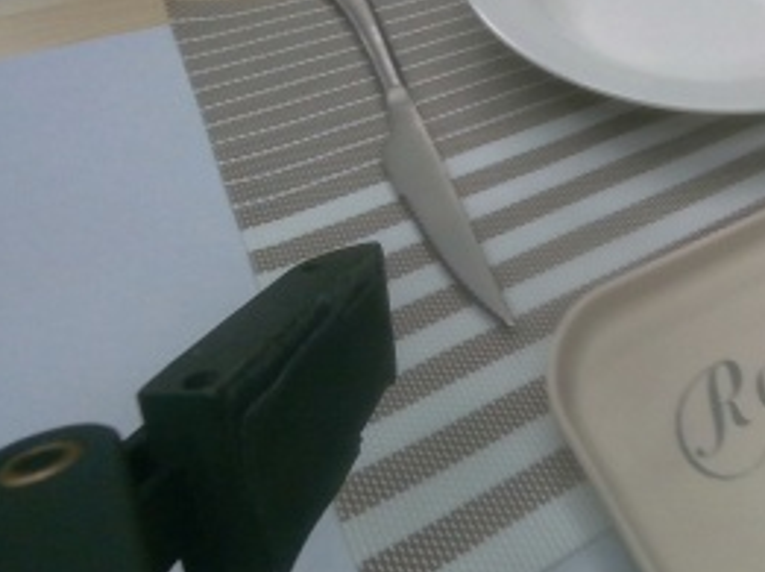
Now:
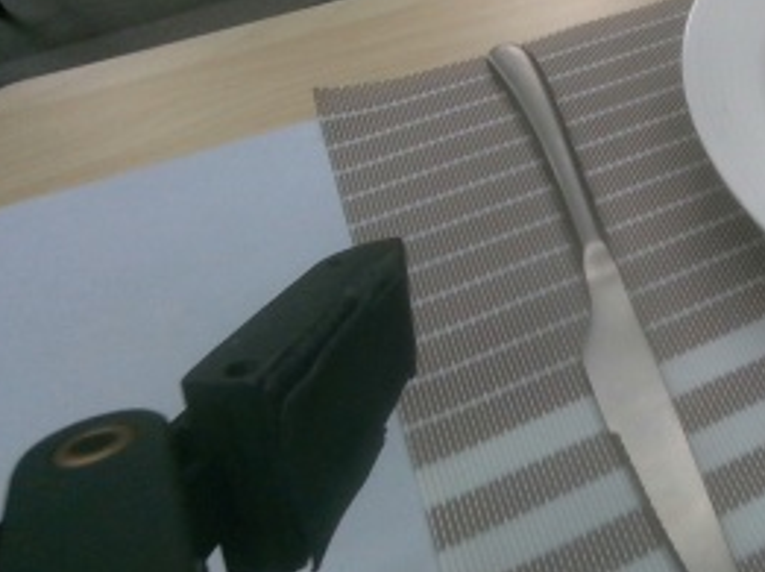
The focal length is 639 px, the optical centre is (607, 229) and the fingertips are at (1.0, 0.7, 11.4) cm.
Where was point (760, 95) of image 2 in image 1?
out of view
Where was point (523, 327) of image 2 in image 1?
[338, 143]
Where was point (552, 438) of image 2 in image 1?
[355, 207]
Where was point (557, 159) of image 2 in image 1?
[370, 41]
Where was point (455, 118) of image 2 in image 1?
[291, 22]
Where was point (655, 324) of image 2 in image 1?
[442, 137]
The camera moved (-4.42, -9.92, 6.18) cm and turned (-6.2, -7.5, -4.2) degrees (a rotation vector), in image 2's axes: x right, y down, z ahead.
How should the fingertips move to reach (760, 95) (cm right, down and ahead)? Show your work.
In image 1: out of view, so can't triangulate
Estimated depth ≈ 21.4 cm
Right of the camera = (x - centre x) × depth / focal length = (760 - 607) × 21.4 / 639 = 5.1 cm
Down from the camera = (y - centre y) × depth / focal length = (95 - 229) × 21.4 / 639 = -4.5 cm
From the fingertips = (right, down, depth) - fingertips = (5.1, -4.5, 21.4) - (1.0, 0.7, 11.4) = (4.1, -5.2, 10.0) cm
Is that point where the fingertips would close? no
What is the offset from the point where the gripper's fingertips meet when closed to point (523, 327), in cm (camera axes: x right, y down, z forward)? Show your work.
In image 1: (338, 143)
Lens distortion: small
With the camera's turn undone = (338, 143) rotated by (6.2, 7.5, 4.2) degrees = (436, 61)
Shift in y = 61 - 327 = -266 px
Pixels from centre = 61 - 229 = -168 px
Depth = (focal length × move down - pixels from centre × move ahead) / shift = (639 × (-9.92) - (-168) × 6.18) / (-266) = (-6338.88 - (-1038.24)) / (-266) = -5300.64 / (-266) = 19.9 cm
Right of the camera = (x - centre x) × depth / focal length = (523 - 607) × 19.9 / 639 = -2.6 cm
Down from the camera = (y - centre y) × depth / focal length = (327 - 229) × 19.9 / 639 = 3.1 cm
From the fingertips = (right, down, depth) - fingertips = (-2.6, 3.1, 19.9) - (1.0, 0.7, 11.4) = (-3.6, 2.4, 8.5) cm
Is that point where the fingertips would close? no
